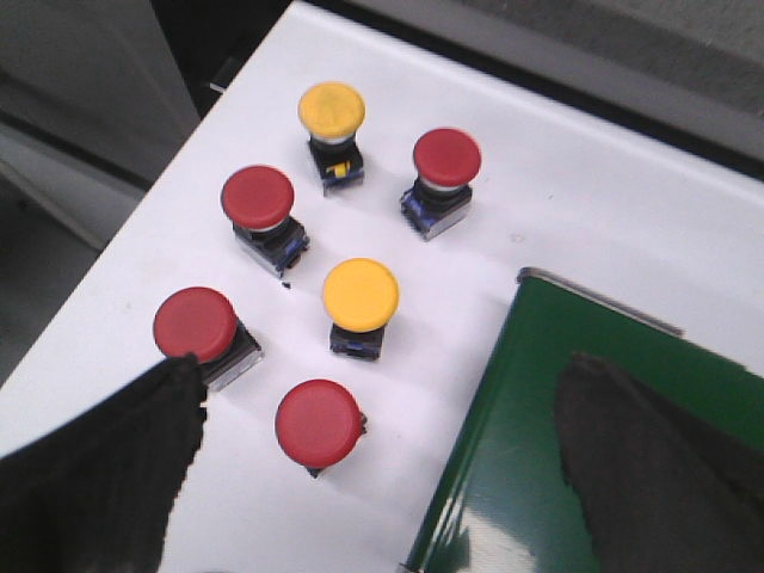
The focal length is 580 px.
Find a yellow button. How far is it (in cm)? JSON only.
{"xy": [359, 287], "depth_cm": 28.9}
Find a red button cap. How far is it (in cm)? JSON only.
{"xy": [319, 426], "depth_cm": 26.2}
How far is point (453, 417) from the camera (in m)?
0.336
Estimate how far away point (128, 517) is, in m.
0.084
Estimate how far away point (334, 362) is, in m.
0.348
